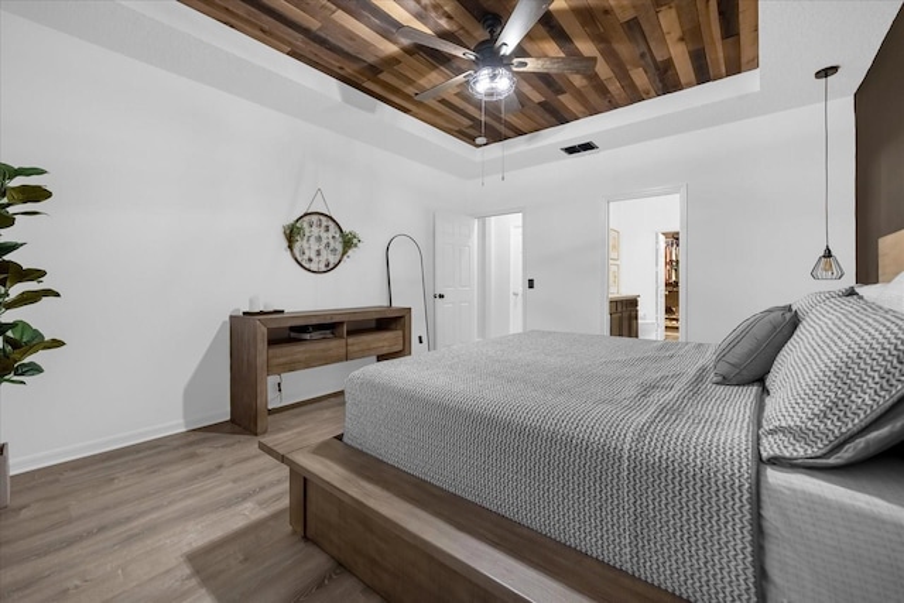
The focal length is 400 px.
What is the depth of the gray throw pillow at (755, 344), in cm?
140.2
